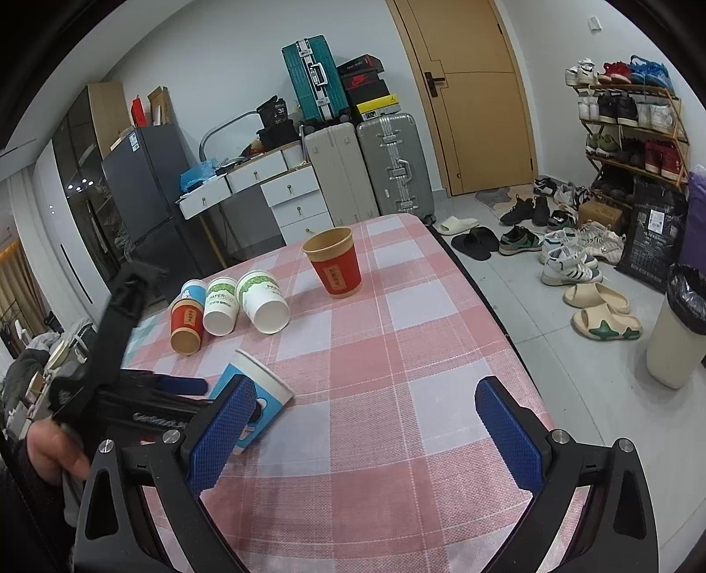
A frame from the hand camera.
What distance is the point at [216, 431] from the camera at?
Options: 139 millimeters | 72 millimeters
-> 72 millimeters
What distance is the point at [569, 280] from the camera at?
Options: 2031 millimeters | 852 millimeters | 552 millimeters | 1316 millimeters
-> 852 millimeters
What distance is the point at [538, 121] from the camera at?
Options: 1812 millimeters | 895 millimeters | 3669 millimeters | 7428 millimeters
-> 1812 millimeters
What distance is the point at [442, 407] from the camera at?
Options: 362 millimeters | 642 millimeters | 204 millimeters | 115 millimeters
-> 204 millimeters
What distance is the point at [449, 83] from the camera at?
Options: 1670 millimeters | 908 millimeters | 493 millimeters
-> 1670 millimeters
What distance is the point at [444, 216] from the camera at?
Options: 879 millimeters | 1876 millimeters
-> 1876 millimeters
